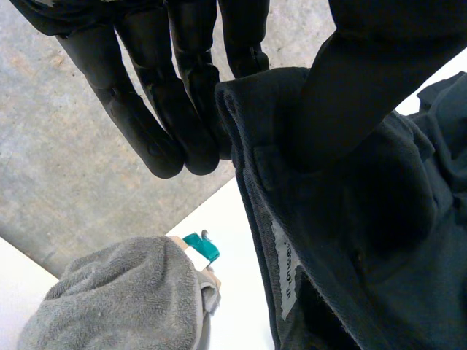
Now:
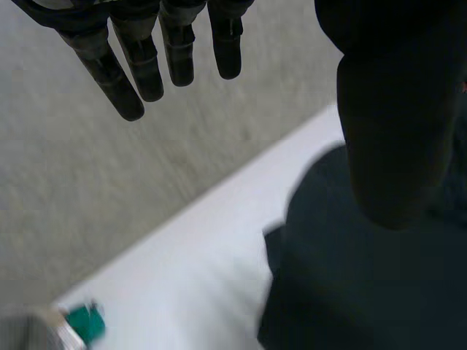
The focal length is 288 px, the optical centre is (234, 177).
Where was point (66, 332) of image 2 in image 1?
[190, 250]
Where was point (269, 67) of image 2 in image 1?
out of view
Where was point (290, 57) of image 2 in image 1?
out of view
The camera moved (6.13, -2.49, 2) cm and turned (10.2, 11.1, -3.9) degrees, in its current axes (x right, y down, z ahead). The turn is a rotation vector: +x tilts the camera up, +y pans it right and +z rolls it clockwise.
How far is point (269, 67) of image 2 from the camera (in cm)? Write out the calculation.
Same point in image 1: out of view, so can't triangulate
Depth by eye: about 74.7 cm
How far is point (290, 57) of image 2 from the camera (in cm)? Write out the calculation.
Same point in image 1: out of view, so can't triangulate
Depth by eye: about 77.4 cm
